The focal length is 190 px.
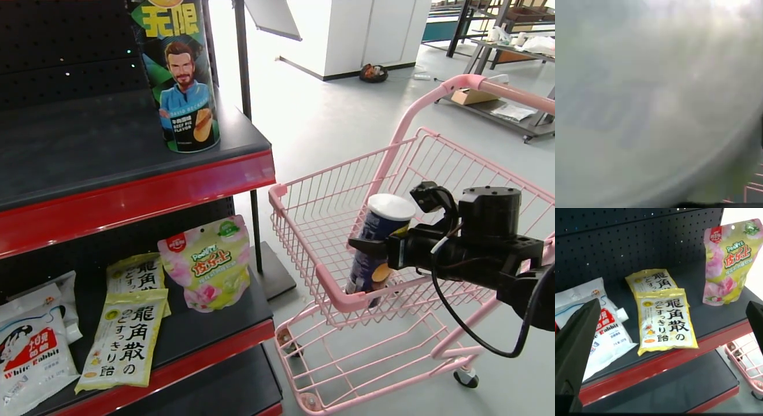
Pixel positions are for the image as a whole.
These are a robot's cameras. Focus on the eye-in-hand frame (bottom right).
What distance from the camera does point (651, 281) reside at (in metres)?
0.56

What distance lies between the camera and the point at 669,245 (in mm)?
587

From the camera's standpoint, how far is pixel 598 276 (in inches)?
21.82

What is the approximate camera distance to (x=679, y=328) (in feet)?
1.43

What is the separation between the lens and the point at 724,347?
2.904 feet

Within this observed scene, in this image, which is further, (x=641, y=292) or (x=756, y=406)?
(x=756, y=406)

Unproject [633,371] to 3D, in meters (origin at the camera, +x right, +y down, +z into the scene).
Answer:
(-0.054, 0.126, 0.401)

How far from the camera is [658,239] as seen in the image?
555mm

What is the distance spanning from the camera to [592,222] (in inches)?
17.85

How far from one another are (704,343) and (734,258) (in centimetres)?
21.4

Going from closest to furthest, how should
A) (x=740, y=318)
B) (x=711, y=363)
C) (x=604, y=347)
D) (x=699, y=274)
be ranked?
(x=604, y=347)
(x=740, y=318)
(x=699, y=274)
(x=711, y=363)

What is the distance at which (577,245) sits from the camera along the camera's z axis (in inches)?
18.66

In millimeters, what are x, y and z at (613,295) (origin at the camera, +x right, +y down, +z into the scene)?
(-132, -47, 544)

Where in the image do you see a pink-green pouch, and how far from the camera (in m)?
(729, 260), 0.445 m

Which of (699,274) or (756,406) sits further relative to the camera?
(756,406)

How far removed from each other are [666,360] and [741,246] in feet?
1.03

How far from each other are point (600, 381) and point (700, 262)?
49.4 centimetres

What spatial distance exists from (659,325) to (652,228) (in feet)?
0.90
